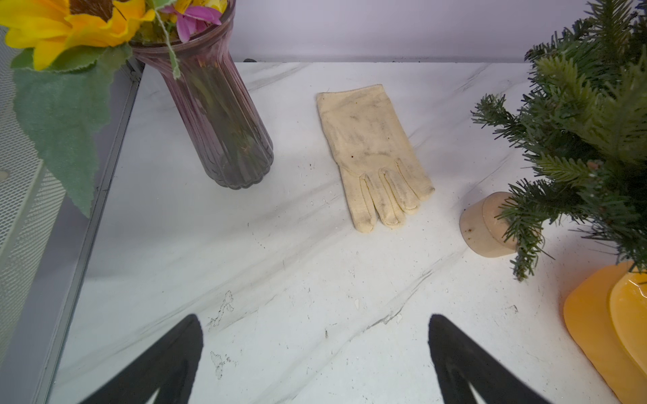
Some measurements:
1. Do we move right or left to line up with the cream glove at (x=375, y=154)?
right
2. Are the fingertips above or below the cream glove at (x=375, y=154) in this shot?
below
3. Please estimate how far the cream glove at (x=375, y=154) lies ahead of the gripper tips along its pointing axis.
roughly 30.0 cm
